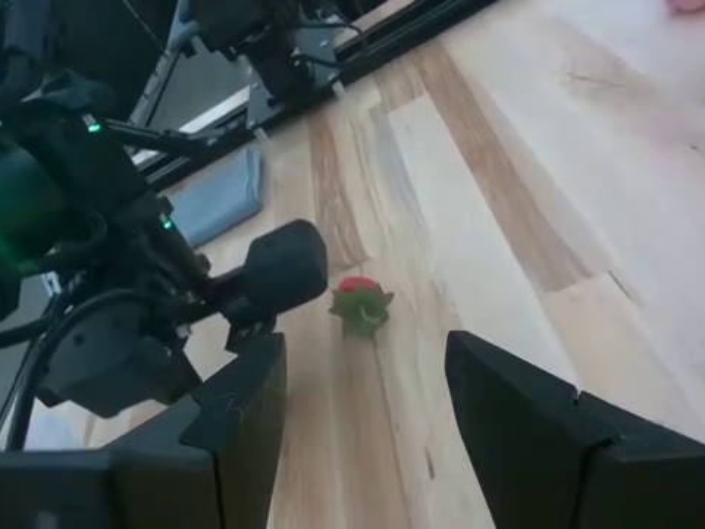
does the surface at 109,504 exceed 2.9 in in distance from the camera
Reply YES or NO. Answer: NO.
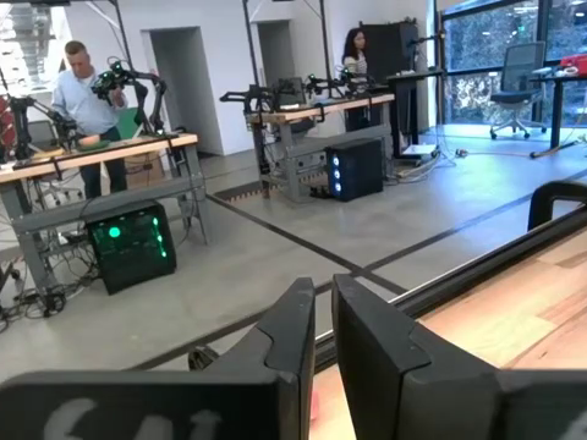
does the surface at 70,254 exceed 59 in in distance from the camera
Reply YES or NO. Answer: YES.
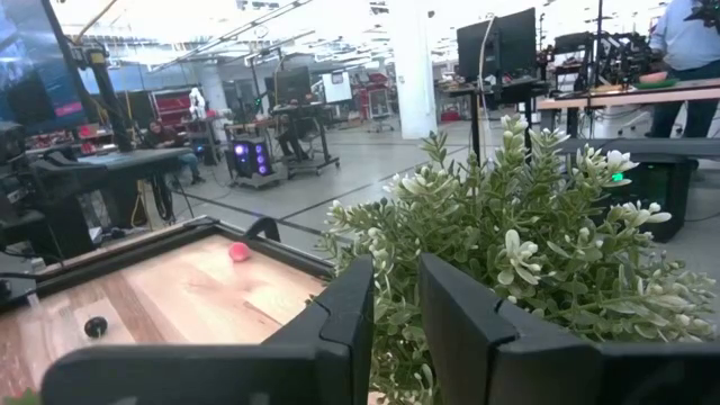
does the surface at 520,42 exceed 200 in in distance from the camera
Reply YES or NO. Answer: NO.
